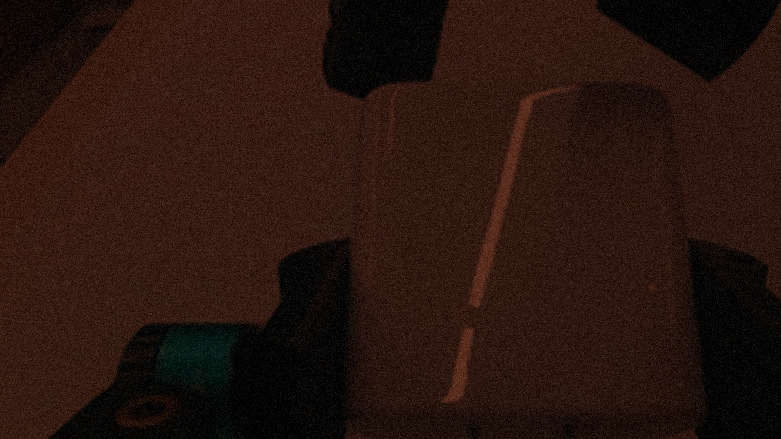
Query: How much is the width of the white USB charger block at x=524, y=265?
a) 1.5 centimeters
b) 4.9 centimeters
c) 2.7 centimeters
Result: b) 4.9 centimeters
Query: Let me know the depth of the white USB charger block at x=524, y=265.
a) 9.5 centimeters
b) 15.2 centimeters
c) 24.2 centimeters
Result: a) 9.5 centimeters
